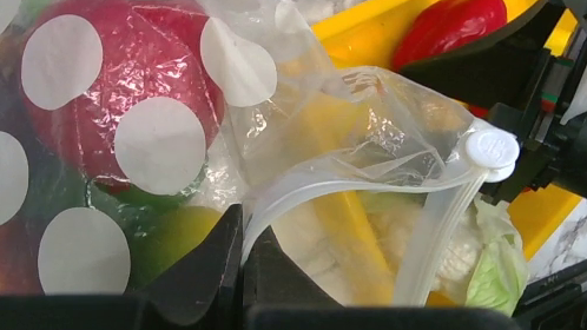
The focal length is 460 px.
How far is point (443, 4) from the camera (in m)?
0.358
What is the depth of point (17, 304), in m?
0.033
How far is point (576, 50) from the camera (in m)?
0.225
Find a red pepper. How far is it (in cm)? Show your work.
Location: (456, 20)
Edges: (400, 43), (504, 2)
Span in pixels = sqrt((504 - 400)**2 + (43 - 2)**2) = 112 px
Actual span ~ 8.3 cm
Distance from the camera = focal length * actual span / span in pixels = 460 * 8.3 / 112 = 34.1 cm
